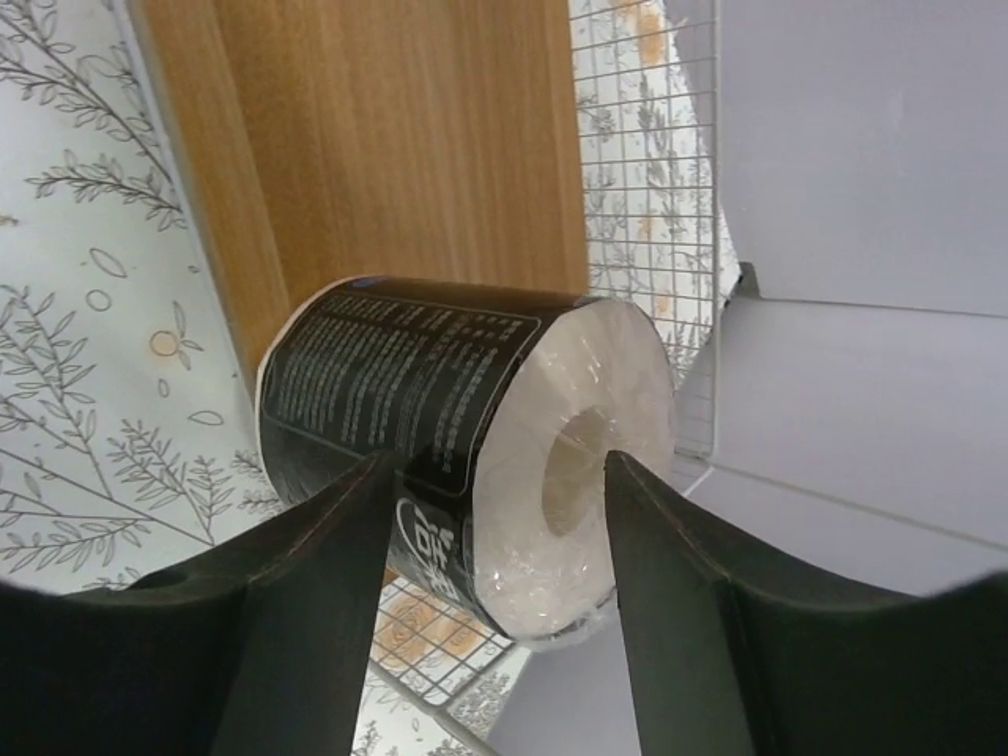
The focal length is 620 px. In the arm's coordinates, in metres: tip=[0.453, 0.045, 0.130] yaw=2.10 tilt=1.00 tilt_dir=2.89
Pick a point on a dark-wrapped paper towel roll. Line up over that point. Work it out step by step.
Dark-wrapped paper towel roll: pixel (501, 392)
Spot straight below the gripper: (498, 464)
Gap right in the picture ≈ -0.005 m
Gap up in the picture ≈ 0.019 m
Picture right, in the arm's axes = (cos(yaw), sin(yaw)) = (cos(2.10), sin(2.10)) = (-0.505, 0.863)
Picture up, in the arm's axes = (-sin(yaw), cos(yaw)) = (-0.863, -0.505)
Move = gap right · picture right + gap up · picture up = -0.005 · (-0.505, 0.863) + 0.019 · (-0.863, -0.505) = (-0.014, -0.014) m
New position = tip + move = (0.453, 0.045) + (-0.014, -0.014) = (0.439, 0.031) m
Length of the move = √((-0.014)² + (-0.014)²) = 0.01980 m
Already lined up (within 0.02 m)? 0.01980 < 0.02, so yes
